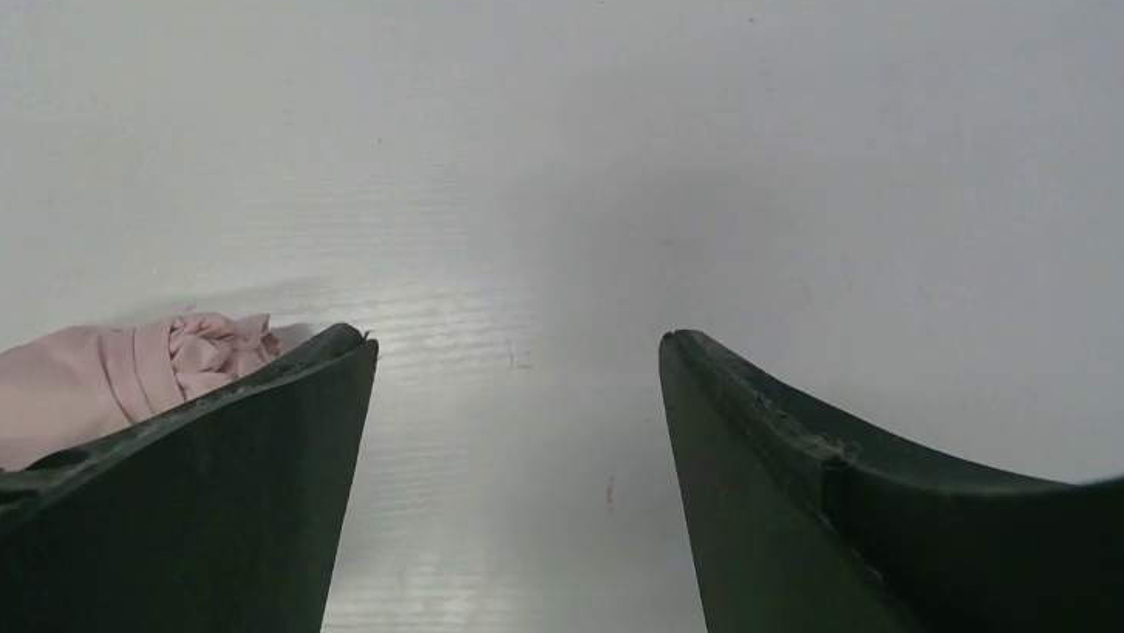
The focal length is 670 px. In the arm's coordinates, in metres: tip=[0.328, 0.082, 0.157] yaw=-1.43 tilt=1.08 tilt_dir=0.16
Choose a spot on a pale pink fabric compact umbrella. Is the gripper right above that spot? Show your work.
Pale pink fabric compact umbrella: pixel (73, 386)
Spot straight below the gripper: (528, 368)
Error right in the image ≈ -0.160 m
Error up in the image ≈ -0.011 m
Image right, in the arm's axes = (cos(yaw), sin(yaw)) = (cos(-1.43), sin(-1.43)) = (0.140, -0.990)
Image up, in the arm's axes = (-sin(yaw), cos(yaw)) = (0.990, 0.140)
Move = error right × image right + error up × image up = -0.160 × (0.140, -0.990) + (-0.011) × (0.990, 0.140) = (-0.033, 0.157) m
Target = tip + move = (0.328, 0.082) + (-0.033, 0.157) = (0.295, 0.239) m
Length of the move = √((-0.033)² + 0.157²) = 0.160 m
Lined up (within 0.02 m)? 0.160 ≥ 0.02, so no
